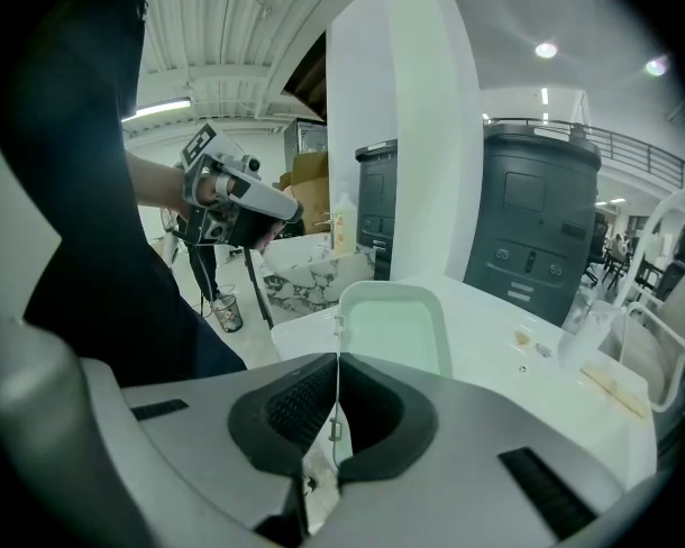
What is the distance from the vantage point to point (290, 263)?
961 millimetres

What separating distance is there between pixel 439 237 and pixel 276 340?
1.586 feet

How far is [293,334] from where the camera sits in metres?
0.287

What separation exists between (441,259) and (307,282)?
433mm

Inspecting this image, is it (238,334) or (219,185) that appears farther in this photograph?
(238,334)

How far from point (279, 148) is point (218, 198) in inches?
153.62

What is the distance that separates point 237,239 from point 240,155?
5.40 inches

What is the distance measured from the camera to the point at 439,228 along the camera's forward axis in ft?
1.437

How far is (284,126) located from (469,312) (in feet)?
13.099

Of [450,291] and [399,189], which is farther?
[399,189]

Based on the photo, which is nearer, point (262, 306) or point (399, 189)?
point (399, 189)

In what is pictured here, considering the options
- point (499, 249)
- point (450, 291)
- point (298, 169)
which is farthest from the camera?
point (298, 169)

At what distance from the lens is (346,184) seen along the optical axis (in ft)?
4.002

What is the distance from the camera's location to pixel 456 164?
0.338 metres

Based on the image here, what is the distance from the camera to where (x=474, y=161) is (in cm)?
37.9

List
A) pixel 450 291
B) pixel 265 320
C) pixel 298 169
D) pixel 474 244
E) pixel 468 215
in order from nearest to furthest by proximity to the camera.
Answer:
pixel 450 291
pixel 468 215
pixel 474 244
pixel 298 169
pixel 265 320

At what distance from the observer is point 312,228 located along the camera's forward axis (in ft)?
4.713

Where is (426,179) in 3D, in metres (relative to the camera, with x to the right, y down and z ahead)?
(0.243, -0.275, 0.424)

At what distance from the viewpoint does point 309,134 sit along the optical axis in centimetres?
164.4

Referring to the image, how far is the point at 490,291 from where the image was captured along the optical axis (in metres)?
0.576

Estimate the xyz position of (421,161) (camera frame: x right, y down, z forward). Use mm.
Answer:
(232, -329, 413)

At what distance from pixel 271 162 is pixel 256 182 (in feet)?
12.569

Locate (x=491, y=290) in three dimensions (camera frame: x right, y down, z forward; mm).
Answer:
(617, 71, 572)
